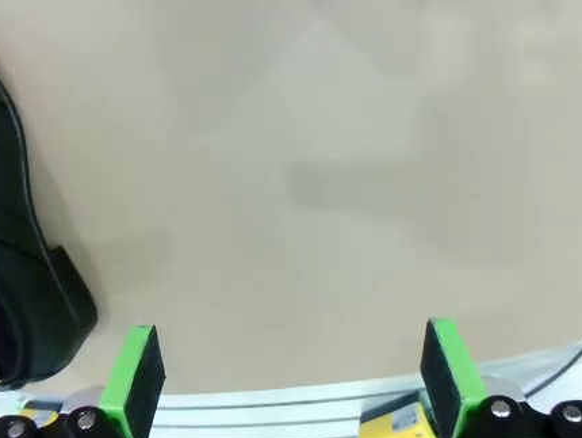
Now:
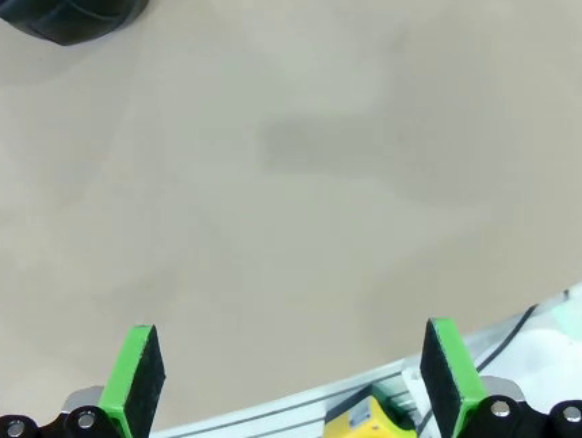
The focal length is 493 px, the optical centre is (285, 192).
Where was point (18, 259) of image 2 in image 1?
[117, 168]
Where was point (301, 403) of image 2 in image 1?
[340, 397]
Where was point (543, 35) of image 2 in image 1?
out of view
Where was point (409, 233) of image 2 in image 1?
[547, 230]
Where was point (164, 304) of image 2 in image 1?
[278, 252]
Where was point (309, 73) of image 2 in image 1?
[503, 50]
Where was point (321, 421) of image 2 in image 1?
[357, 419]
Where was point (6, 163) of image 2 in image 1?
[141, 58]
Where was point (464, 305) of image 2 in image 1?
[571, 314]
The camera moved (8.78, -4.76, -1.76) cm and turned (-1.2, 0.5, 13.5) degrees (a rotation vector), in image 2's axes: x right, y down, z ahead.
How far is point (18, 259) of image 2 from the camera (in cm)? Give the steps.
Same point in image 1: (117, 168)
Lens distortion: too large to triangulate
Depth ≈ 34.3 cm
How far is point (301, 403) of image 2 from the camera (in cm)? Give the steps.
Same point in image 1: (340, 397)
Lens distortion: too large to triangulate
Depth ≈ 53.2 cm
